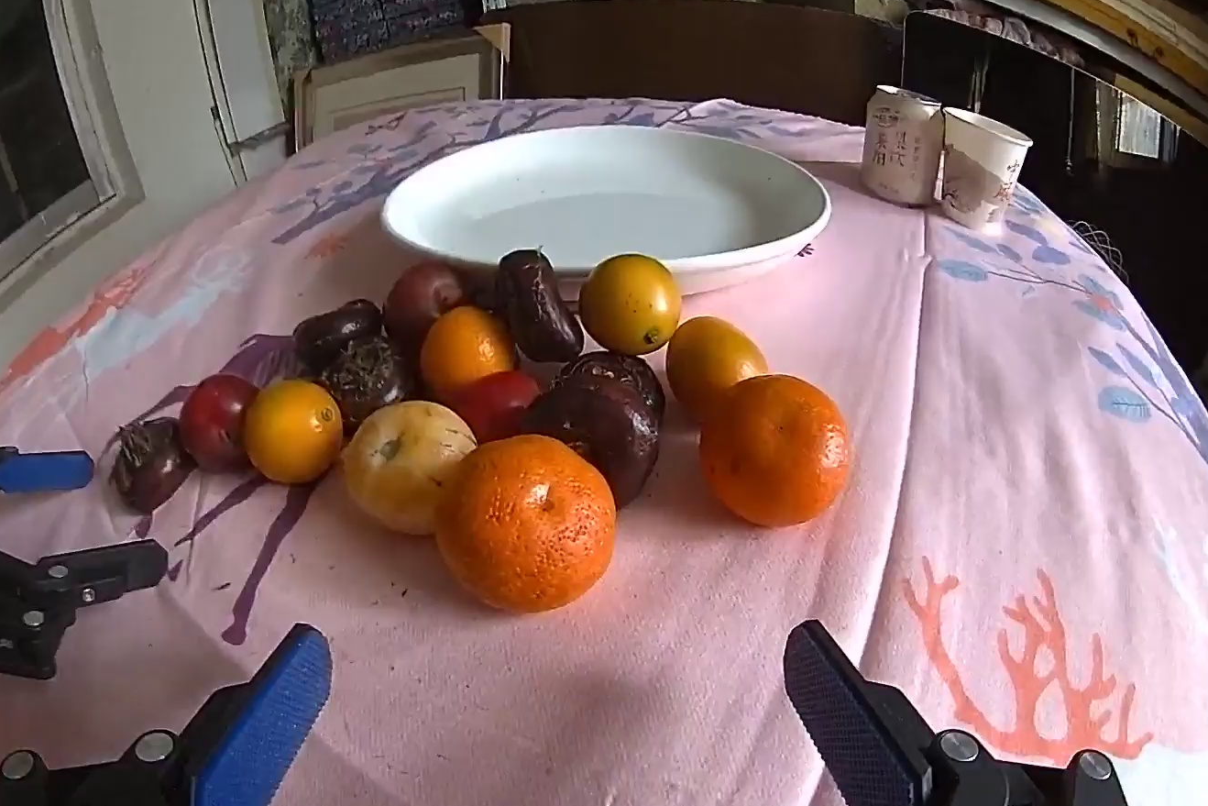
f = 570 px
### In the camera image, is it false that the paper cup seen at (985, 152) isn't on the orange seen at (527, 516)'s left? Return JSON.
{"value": "no"}

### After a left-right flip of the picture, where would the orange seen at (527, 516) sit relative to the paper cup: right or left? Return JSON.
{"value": "right"}

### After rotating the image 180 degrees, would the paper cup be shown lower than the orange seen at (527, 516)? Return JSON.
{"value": "yes"}

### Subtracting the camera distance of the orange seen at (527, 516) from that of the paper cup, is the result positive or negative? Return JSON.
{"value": "positive"}

